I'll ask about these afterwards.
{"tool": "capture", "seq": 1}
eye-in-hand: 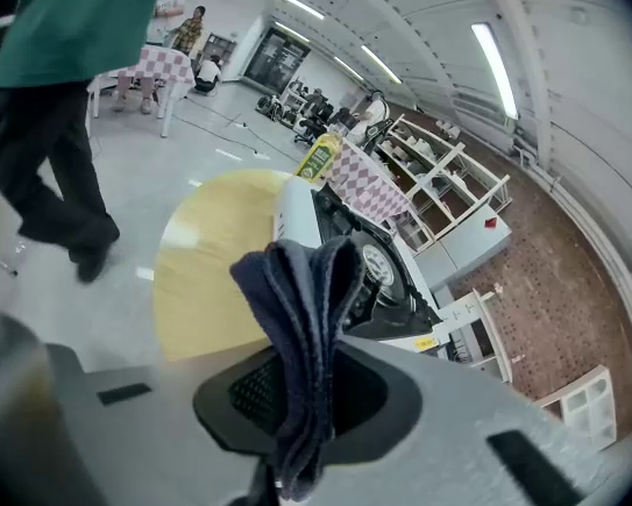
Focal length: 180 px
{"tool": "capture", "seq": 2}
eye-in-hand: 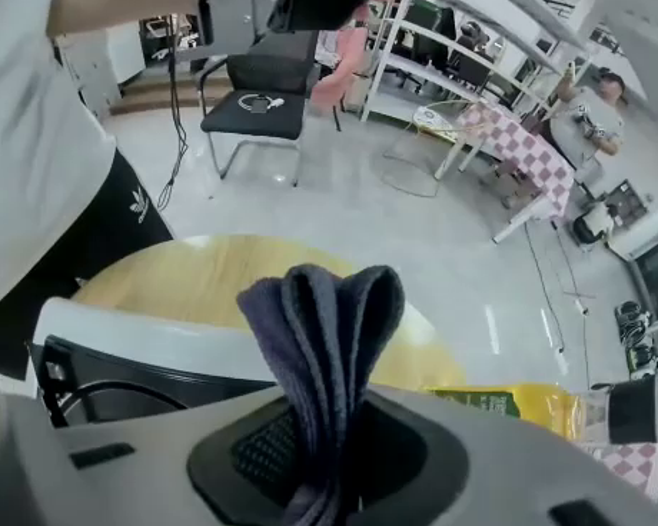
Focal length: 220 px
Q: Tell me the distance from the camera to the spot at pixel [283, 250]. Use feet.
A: about 0.9 feet
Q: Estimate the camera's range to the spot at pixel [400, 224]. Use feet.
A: about 4.5 feet
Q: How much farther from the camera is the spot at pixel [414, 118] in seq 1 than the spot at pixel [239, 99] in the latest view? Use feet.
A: 8.5 feet
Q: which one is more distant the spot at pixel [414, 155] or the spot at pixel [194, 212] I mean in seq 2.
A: the spot at pixel [414, 155]
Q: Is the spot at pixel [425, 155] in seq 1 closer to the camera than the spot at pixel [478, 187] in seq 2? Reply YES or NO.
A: NO
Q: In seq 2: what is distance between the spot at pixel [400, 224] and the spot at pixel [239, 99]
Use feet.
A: about 4.1 feet
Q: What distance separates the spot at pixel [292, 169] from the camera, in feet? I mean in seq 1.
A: about 7.7 feet
